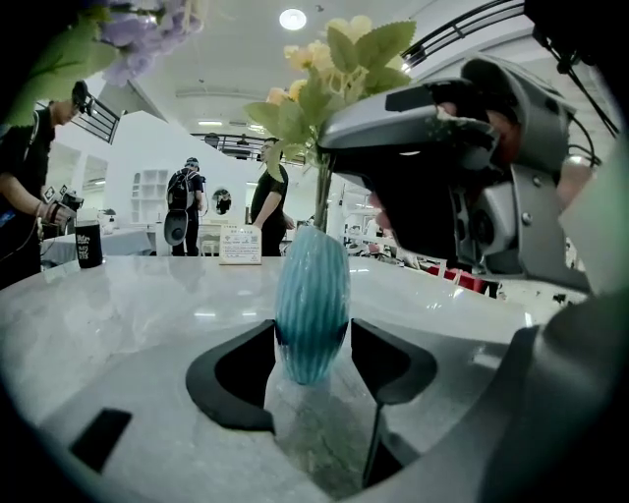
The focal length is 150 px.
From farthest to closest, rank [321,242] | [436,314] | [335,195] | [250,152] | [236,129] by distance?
[236,129]
[250,152]
[335,195]
[436,314]
[321,242]

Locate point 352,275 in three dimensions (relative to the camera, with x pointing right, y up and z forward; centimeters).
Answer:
(10.5, -8.0, 40.3)

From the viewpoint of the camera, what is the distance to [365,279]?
1.240ft

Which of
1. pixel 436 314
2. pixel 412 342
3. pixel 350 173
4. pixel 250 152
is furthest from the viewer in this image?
pixel 250 152

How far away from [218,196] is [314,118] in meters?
3.581

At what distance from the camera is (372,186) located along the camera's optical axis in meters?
0.120

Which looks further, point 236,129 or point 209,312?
point 236,129

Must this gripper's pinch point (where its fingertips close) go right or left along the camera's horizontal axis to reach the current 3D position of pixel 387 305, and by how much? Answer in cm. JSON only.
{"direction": "right", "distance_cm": 12.5}

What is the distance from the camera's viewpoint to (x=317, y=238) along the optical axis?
0.069 m

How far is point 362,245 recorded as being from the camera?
286.2 cm

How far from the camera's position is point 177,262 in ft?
1.113

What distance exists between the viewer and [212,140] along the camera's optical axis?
3721mm

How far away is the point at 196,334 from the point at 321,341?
152mm

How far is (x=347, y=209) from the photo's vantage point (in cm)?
290.0

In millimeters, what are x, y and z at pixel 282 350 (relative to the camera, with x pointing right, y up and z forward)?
(-22, -73, 91)

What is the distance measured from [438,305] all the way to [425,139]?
30.8 centimetres

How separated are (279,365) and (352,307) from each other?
0.156 meters

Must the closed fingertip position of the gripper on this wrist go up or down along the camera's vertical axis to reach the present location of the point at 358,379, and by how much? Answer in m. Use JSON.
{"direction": "down", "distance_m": 0.066}

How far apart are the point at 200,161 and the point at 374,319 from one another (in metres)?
4.011

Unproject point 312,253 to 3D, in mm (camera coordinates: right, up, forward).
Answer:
(-1, -3, 68)

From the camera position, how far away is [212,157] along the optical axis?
2668 mm

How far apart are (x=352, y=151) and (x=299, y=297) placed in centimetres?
11.2

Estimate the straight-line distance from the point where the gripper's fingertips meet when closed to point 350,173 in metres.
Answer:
0.123

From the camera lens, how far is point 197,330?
0.441 feet

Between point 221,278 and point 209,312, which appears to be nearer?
point 209,312

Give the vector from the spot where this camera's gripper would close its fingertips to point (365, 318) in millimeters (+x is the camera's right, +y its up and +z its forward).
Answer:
(67, -53, 91)

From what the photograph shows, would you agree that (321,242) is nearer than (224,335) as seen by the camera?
Yes
